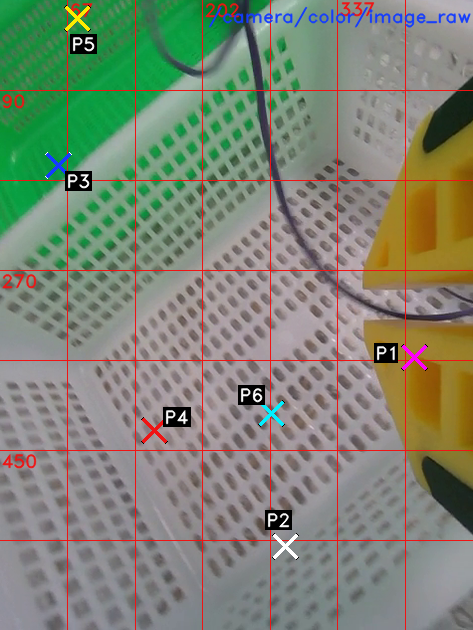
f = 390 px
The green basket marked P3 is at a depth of 39.6 cm.
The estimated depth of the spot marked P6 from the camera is 25.3 cm.
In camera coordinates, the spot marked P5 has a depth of 38.0 cm.
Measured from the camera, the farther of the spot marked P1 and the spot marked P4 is the spot marked P4.
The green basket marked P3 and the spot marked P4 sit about 29.2 cm from each other.
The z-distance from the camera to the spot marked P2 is 21.9 cm.
